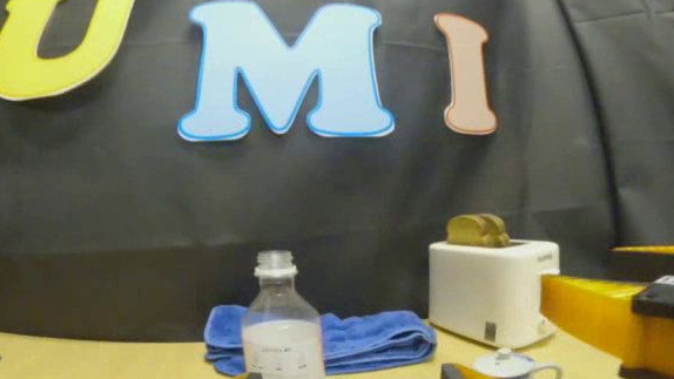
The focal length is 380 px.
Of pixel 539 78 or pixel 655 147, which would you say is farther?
pixel 539 78

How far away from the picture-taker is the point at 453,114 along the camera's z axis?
0.712 metres

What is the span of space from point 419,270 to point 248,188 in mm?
336

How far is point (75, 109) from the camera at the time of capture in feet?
1.702

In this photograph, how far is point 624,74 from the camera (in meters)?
0.642

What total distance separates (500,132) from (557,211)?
228 mm

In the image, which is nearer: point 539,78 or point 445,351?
point 445,351

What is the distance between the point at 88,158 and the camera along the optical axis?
0.516 meters

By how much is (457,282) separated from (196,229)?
420 millimetres

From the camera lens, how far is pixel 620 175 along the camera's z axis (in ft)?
2.112

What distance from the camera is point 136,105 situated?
0.550m

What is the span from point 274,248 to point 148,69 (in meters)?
0.413

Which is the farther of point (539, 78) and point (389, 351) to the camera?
point (539, 78)

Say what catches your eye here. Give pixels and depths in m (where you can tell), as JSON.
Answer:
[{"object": "clear water bottle", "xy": [285, 354]}, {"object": "teapot", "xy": [519, 370], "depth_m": 0.262}]

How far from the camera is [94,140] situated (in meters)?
0.521

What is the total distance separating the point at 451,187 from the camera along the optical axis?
675 millimetres

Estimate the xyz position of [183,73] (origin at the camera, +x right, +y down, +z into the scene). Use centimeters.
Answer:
(-26.2, -22.9, 58.0)

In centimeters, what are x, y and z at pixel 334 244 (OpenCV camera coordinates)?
(-0.5, 10.2, 60.3)
